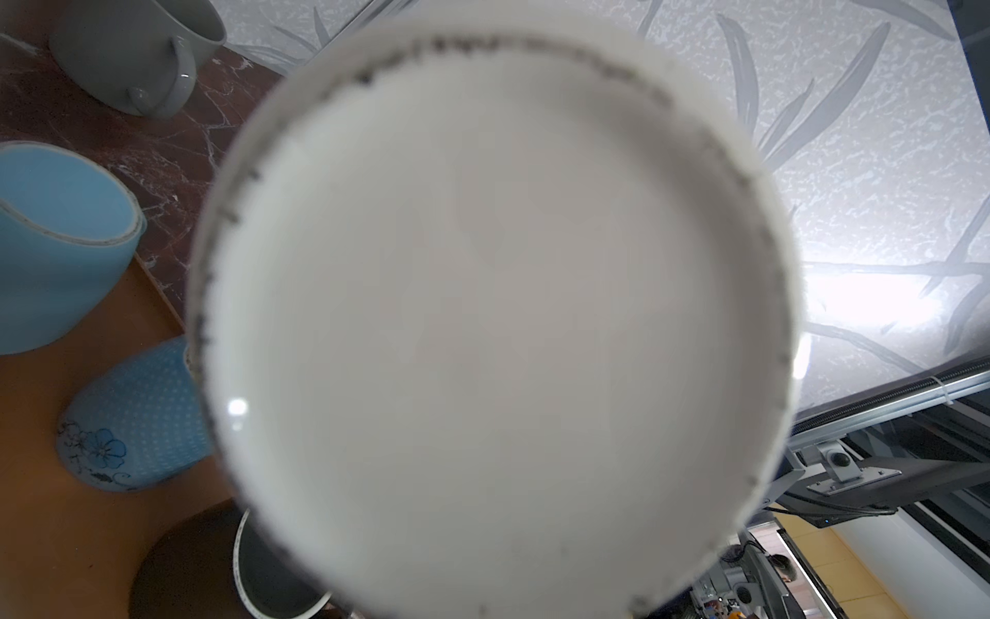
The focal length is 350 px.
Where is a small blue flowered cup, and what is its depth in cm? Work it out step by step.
Position in the image: (132, 430)
Edge pixels: (109, 371), (160, 481)
Size in pixels = sqrt((160 - 109)^2 + (481 - 371)^2) = 121 px
True size ≈ 7.2 cm
Distance from the camera = focal length * true size / size in pixels = 350 * 7.2 / 121 = 20.8 cm
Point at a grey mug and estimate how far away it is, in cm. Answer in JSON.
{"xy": [132, 48], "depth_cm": 29.8}
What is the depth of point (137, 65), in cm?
30.7
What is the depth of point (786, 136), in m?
0.59
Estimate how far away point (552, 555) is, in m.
0.07
